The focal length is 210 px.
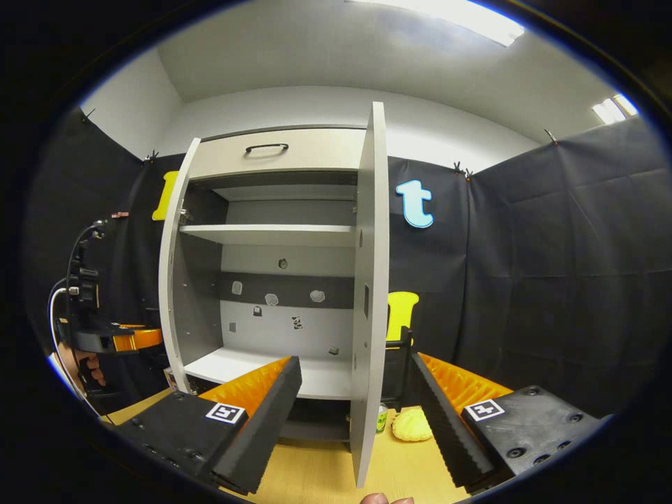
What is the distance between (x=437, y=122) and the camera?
84.7 cm

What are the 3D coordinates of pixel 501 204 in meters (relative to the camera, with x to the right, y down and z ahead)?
(0.636, -0.232, 0.608)

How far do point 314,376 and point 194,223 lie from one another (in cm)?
59.8

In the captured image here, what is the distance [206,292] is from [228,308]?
0.382 ft

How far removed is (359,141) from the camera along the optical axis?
43.5 cm

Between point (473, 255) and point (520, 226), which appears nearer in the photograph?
point (520, 226)

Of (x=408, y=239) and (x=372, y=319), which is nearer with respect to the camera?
(x=372, y=319)

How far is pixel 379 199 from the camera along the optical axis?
20.0 cm

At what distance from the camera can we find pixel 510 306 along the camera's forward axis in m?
0.520

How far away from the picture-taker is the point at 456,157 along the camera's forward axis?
0.807 m

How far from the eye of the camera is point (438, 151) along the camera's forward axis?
808mm

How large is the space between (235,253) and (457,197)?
90.2 centimetres

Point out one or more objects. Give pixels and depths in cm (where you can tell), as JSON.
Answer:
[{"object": "small green bottle", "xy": [383, 418], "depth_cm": 46.6}, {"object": "shoe cabinet", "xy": [274, 234], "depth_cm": 46.1}, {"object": "top drawer", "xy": [269, 148], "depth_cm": 42.3}, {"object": "wooden table", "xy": [317, 477]}]

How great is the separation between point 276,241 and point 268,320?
0.304 m

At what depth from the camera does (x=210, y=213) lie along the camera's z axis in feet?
1.830

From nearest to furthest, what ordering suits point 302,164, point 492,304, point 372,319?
1. point 372,319
2. point 302,164
3. point 492,304

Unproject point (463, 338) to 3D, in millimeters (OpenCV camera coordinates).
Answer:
(517, 394, 678)

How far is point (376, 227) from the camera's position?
0.649 feet
